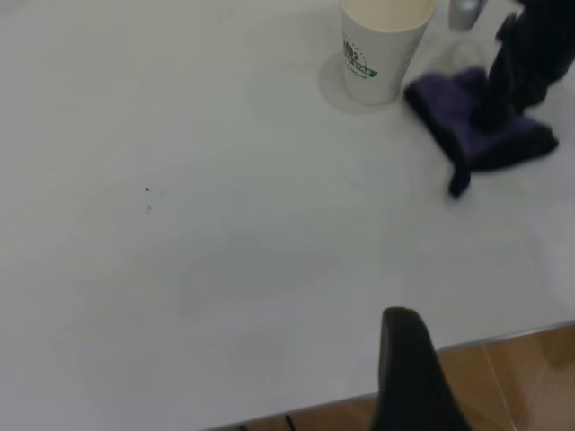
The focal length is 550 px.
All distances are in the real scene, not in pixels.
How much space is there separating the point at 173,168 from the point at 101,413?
23.7cm

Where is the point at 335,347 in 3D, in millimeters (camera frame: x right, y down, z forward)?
(36, 109, 475)

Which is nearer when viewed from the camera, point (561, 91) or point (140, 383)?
point (140, 383)

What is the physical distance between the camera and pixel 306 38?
0.625 meters

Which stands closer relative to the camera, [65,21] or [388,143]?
[388,143]

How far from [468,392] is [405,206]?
111.6cm

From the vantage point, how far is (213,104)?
1.928 feet

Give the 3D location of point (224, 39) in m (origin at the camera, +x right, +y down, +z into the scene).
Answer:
(-0.079, -0.208, 0.626)

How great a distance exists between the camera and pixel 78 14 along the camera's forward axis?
2.123ft

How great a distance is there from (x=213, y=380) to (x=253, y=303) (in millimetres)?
74

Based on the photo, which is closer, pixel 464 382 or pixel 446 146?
pixel 446 146

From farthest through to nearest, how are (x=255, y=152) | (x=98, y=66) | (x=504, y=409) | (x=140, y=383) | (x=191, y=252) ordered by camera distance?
1. (x=504, y=409)
2. (x=98, y=66)
3. (x=255, y=152)
4. (x=191, y=252)
5. (x=140, y=383)

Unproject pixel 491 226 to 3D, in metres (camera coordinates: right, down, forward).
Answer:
(0.186, 0.004, 0.519)

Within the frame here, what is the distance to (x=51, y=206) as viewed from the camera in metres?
0.539

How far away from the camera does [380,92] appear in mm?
554

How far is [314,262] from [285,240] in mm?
36

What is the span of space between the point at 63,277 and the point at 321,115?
0.299 meters

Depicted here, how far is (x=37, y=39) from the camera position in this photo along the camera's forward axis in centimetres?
63.2

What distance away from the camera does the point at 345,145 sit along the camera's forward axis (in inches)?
22.14

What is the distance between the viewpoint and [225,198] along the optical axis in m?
0.539

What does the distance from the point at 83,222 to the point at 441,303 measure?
0.343m

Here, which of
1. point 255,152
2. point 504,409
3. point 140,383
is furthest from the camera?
point 504,409

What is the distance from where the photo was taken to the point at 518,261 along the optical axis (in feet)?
1.653
